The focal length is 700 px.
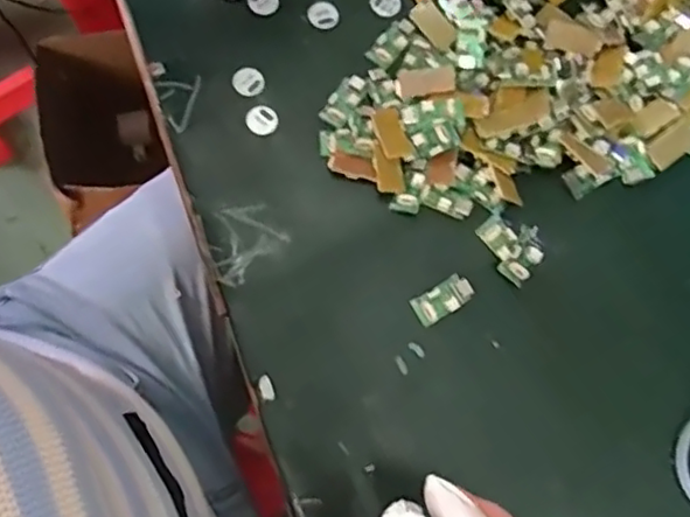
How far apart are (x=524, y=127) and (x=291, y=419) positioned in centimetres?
20.2

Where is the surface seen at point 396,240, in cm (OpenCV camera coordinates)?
(2.7, -1.0, 38.0)

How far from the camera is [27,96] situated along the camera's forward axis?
102.5 centimetres

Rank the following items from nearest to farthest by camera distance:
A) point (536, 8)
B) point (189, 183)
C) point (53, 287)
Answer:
point (189, 183), point (536, 8), point (53, 287)

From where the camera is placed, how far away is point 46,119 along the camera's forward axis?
1100 mm

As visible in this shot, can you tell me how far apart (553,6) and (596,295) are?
0.177 metres

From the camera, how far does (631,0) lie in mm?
421

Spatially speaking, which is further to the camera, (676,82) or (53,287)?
(53,287)

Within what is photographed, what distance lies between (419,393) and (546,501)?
8.2 cm

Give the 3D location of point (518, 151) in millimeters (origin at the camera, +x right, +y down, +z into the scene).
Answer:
(94, -59, 388)

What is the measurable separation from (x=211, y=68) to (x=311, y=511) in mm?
249

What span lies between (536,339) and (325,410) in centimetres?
11.8

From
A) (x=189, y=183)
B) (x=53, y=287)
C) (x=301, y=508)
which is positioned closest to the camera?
(x=301, y=508)

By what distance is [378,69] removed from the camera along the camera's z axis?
0.406 metres

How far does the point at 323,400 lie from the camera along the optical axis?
363 millimetres

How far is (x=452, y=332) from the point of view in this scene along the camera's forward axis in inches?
14.80

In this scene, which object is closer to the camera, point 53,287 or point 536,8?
point 536,8

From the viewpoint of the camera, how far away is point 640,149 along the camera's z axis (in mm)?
396

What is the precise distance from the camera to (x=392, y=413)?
365mm

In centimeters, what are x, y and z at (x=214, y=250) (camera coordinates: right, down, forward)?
(-7.0, -0.4, 36.8)

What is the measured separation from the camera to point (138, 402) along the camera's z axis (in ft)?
1.351

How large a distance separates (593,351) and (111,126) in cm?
96.5

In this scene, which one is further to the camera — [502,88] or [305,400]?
[502,88]
